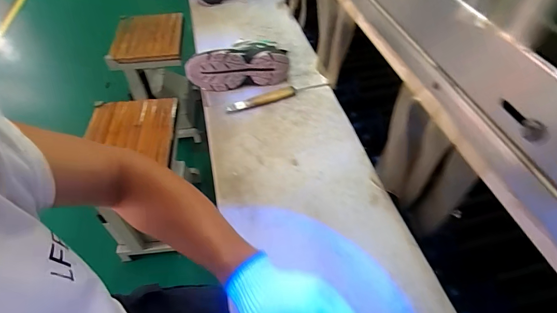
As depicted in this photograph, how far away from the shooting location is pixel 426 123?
45.4cm

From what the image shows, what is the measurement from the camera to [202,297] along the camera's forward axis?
0.624m

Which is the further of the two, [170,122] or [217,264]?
[170,122]

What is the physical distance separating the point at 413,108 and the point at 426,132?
0.038 metres

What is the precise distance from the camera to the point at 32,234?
12.02 inches

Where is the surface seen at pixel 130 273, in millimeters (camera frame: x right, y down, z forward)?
(-568, 448, 1253)

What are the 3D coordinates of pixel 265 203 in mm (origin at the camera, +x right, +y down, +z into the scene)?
(-23, 83, 581)

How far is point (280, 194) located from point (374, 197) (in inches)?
6.71

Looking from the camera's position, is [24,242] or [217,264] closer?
[24,242]

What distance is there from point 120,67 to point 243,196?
980 millimetres

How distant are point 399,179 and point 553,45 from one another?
0.329 metres

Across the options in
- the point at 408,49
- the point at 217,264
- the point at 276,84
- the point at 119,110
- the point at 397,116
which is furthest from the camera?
the point at 119,110

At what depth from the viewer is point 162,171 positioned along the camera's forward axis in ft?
1.455

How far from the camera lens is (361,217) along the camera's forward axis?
0.553m

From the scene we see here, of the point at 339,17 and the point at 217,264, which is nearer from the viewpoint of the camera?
the point at 217,264

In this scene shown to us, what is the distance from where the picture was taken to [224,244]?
1.403 feet

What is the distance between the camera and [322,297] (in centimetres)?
35.8

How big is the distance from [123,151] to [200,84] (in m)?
0.376

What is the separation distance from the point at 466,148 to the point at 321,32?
0.571 m

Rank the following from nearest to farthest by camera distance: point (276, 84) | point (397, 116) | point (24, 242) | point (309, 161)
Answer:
point (24, 242)
point (397, 116)
point (309, 161)
point (276, 84)

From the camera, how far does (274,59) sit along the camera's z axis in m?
0.757

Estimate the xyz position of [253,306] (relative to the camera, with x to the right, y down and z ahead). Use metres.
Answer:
(-0.028, 0.167, 0.366)

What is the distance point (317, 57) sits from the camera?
875 mm
